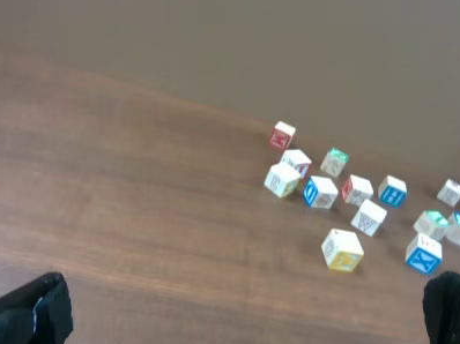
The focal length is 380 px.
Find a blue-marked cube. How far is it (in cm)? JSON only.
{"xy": [423, 255], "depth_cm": 43.3}
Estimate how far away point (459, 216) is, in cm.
52.5
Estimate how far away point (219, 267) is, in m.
0.35
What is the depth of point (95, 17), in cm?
55.1
